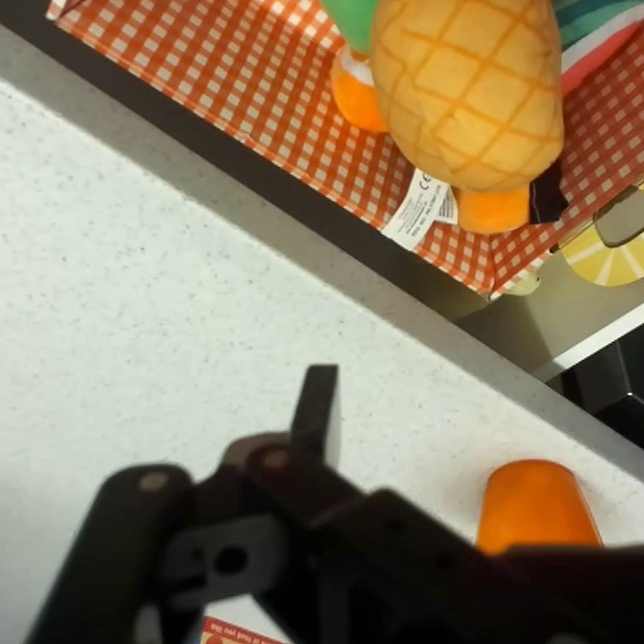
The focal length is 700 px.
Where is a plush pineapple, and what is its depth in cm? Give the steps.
Location: (466, 50)
Edge pixels: (374, 77), (560, 70)
Span in the image = sqrt((560 - 374)^2 + (77 - 70)^2) = 186 px
Real span ≈ 7.2 cm
Distance from the camera = focal length * real span / span in the image = 700 * 7.2 / 186 = 27.1 cm
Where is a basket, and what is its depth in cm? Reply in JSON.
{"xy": [225, 38], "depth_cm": 33.2}
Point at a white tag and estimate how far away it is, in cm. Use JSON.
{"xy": [428, 196], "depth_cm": 34.4}
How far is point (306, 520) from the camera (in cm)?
9.8
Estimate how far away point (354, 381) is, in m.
0.346
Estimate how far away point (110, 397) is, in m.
0.364
